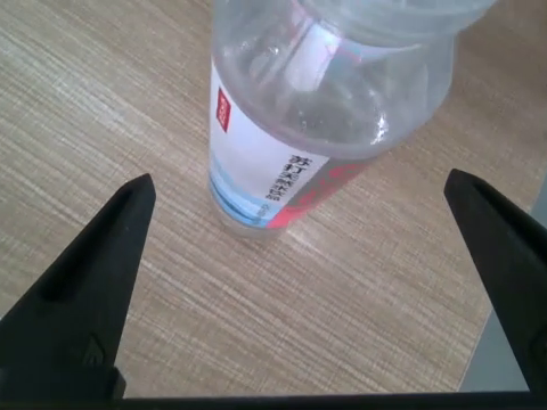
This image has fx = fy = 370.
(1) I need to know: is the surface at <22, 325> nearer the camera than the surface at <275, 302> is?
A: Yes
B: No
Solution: A
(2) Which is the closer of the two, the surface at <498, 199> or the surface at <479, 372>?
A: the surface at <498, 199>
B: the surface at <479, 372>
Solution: A
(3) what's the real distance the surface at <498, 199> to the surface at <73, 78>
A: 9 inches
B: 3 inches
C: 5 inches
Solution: A
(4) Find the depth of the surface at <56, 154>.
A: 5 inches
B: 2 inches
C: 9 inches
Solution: C
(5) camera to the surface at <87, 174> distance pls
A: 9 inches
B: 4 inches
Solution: A
